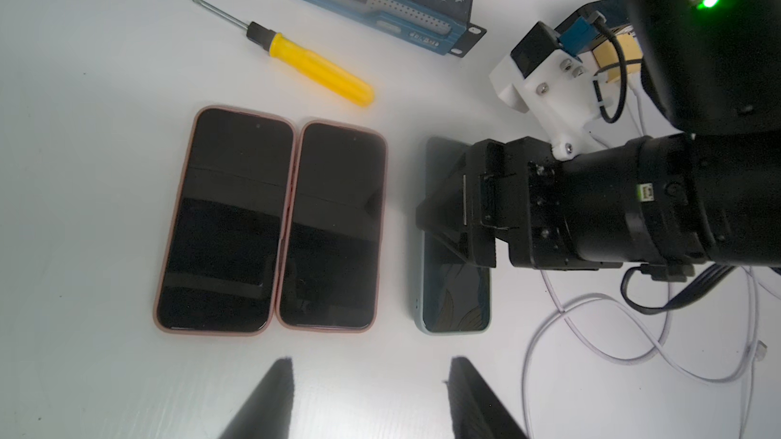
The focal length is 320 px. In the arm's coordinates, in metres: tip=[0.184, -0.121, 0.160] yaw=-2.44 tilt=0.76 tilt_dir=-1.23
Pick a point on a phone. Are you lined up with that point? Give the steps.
Phone: pixel (327, 296)
Going straight down, the gripper lands at: (305, 312)
Gap right in the picture ~ 0.015 m
Gap up in the picture ~ 0.010 m
Picture right, in the arm's axes = (cos(yaw), sin(yaw)) = (cos(-2.44), sin(-2.44)) = (-0.764, -0.645)
Picture up, in the arm's axes = (-sin(yaw), cos(yaw)) = (0.645, -0.764)
Move = gap right * picture right + gap up * picture up = 0.015 * (-0.764, -0.645) + 0.010 * (0.645, -0.764) = (-0.005, -0.017) m
Goal = tip + move = (0.184, -0.121) + (-0.005, -0.017) = (0.179, -0.138) m
Length of the move = sqrt((-0.005)**2 + (-0.017)**2) = 0.018 m
Lined up (within 0.02 m)? 0.018 < 0.02, so yes
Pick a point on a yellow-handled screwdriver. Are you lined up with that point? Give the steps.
Yellow-handled screwdriver: pixel (327, 73)
Going straight down, the gripper lands at: (305, 312)
Gap right in the picture ~ 0.010 m
Gap up in the picture ~ 0.176 m
Picture right, in the arm's axes = (cos(yaw), sin(yaw)) = (cos(-2.44), sin(-2.44)) = (-0.764, -0.645)
Picture up, in the arm's axes = (-sin(yaw), cos(yaw)) = (0.645, -0.764)
Move = gap right * picture right + gap up * picture up = 0.010 * (-0.764, -0.645) + 0.176 * (0.645, -0.764) = (0.106, -0.141) m
Goal = tip + move = (0.184, -0.121) + (0.106, -0.141) = (0.290, -0.262) m
Length of the move = sqrt(0.106**2 + (-0.141)**2) = 0.176 m
Lined up (within 0.02 m)? 0.176 >= 0.02, so no
